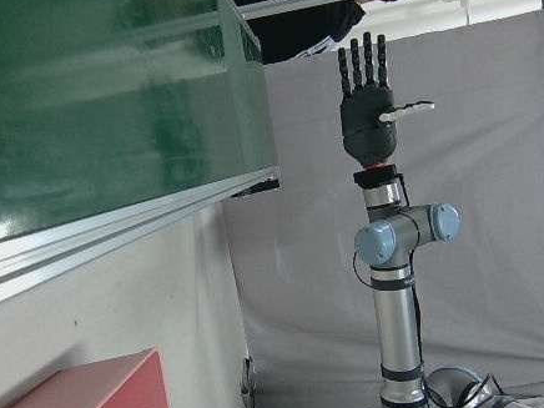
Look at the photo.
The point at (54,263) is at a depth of 22 cm.
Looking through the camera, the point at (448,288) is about 159 cm away.
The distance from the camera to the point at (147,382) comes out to 63 cm.
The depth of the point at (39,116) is 22 cm.
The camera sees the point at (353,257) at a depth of 160 cm.
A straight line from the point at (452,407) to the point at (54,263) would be 105 cm long.
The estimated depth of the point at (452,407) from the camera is 111 cm.
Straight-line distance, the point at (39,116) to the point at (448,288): 150 cm.
